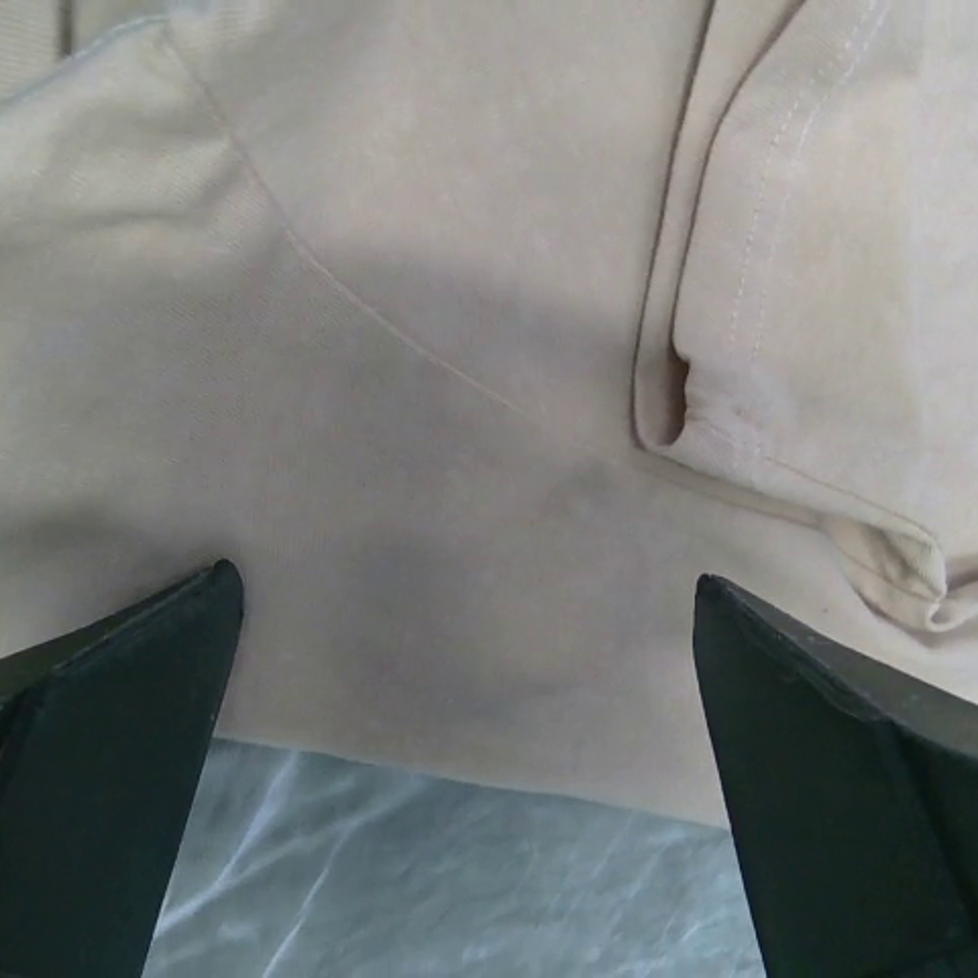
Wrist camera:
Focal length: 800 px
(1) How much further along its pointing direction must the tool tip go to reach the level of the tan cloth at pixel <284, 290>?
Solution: Approximately 0.038 meters.
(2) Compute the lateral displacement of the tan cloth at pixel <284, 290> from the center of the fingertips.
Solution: It comes to 0.032 meters left.
